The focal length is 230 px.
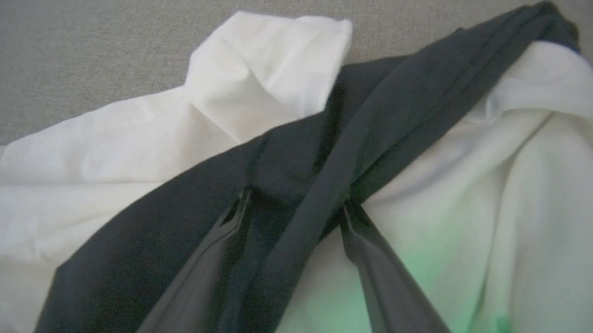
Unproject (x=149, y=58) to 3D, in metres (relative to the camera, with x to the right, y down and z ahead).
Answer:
(-0.106, -0.079, 0.164)

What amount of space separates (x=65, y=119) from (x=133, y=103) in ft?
0.170

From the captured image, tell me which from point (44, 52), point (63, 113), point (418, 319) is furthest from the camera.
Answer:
point (44, 52)

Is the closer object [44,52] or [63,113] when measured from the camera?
[63,113]

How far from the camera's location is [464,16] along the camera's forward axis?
0.158m

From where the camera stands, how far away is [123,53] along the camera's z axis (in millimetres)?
168

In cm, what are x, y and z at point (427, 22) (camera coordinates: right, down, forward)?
(9.5, -10.2, 15.8)

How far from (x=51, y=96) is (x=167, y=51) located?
0.093 meters

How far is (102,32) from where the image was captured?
178 millimetres

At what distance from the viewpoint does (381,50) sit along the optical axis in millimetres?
153

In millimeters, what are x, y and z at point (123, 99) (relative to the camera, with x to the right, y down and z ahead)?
(-118, -46, 154)

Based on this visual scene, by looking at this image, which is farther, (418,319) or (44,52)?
(44,52)

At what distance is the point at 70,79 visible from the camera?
0.164 m

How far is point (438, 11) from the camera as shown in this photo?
0.528 ft

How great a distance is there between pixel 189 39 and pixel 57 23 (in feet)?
0.450

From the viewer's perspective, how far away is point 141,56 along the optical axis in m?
0.165

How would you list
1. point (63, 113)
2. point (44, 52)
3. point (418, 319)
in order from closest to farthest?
point (418, 319) → point (63, 113) → point (44, 52)

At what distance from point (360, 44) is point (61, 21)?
0.847 ft

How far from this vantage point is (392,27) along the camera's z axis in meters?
0.159

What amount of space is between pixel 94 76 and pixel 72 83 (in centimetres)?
1.8

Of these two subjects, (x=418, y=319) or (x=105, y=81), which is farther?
(x=105, y=81)

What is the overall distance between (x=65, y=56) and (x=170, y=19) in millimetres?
90

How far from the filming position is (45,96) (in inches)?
6.36
